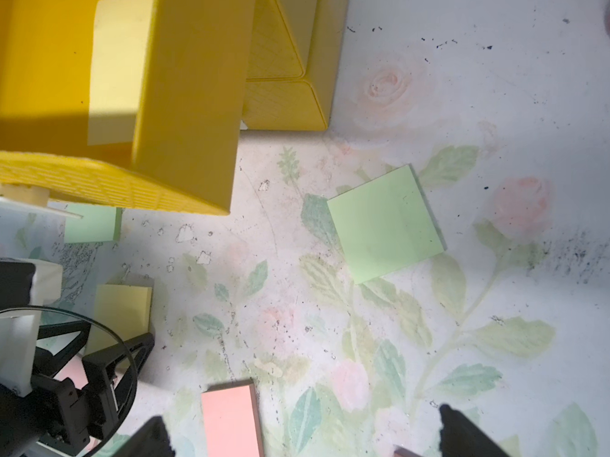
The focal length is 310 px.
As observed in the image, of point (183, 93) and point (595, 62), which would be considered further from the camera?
point (595, 62)

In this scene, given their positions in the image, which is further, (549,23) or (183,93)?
(549,23)

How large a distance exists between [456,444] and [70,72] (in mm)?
250

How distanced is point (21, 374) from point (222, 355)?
149mm

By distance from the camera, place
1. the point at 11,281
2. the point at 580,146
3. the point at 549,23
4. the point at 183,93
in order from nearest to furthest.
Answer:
the point at 183,93 < the point at 11,281 < the point at 580,146 < the point at 549,23

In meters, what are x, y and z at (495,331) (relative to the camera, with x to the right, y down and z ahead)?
(0.146, 0.075, 0.237)

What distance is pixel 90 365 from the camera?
23.4cm

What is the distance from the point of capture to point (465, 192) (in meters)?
0.263

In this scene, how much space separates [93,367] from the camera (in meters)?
0.235

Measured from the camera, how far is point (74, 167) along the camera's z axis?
93mm

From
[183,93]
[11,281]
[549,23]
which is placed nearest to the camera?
[183,93]

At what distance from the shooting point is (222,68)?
0.419 ft

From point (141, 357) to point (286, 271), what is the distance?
165mm

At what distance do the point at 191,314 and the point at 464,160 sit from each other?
0.944 feet

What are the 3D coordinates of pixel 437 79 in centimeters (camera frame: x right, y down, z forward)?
(11.8, -12.2, 28.7)

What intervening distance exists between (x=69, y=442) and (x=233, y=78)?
272mm

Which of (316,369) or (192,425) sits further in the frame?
(192,425)

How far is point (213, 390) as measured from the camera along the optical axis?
0.928 ft

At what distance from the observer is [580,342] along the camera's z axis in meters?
0.222

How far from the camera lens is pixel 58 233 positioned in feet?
1.247

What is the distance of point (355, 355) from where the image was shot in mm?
260

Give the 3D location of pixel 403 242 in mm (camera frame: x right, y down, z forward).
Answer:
(83, 12, 264)

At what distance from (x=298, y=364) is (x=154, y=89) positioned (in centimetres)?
23.6
